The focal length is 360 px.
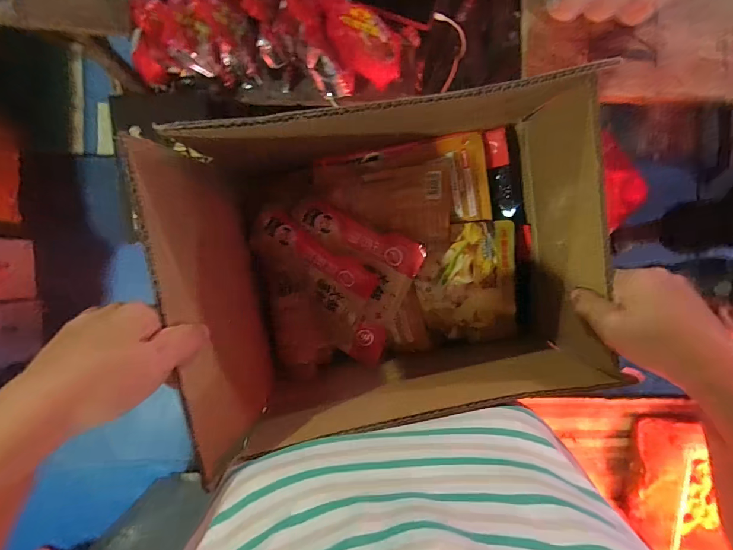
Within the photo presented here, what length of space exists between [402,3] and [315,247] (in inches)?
23.56

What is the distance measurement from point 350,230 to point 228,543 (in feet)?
1.001

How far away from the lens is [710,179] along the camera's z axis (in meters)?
1.406

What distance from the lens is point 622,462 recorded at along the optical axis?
0.738 metres

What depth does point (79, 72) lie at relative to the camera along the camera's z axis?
141.1cm

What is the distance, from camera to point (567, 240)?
35.5cm

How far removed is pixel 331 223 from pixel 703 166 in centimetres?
175.2

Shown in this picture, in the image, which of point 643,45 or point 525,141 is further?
point 643,45

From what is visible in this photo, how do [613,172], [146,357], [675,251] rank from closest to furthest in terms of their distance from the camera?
[146,357]
[613,172]
[675,251]

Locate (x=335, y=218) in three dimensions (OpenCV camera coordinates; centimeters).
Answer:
(-3.6, -6.7, 43.4)

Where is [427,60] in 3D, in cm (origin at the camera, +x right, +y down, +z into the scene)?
(16.1, -56.0, 95.7)

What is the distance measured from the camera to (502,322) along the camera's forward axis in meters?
0.454

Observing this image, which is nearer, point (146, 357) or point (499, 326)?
point (146, 357)

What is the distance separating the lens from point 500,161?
1.398ft

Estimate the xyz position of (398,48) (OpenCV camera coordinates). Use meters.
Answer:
(0.060, -0.414, 0.670)

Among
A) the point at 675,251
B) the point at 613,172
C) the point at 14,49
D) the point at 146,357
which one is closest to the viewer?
the point at 146,357

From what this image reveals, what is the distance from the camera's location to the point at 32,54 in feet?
4.285

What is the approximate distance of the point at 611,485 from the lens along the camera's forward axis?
74.7 cm

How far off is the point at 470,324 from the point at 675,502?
565mm

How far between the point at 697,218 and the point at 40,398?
142.9 cm

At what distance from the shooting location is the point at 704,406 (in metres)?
0.261

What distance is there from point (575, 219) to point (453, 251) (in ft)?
0.460

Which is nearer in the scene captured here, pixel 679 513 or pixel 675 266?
pixel 679 513
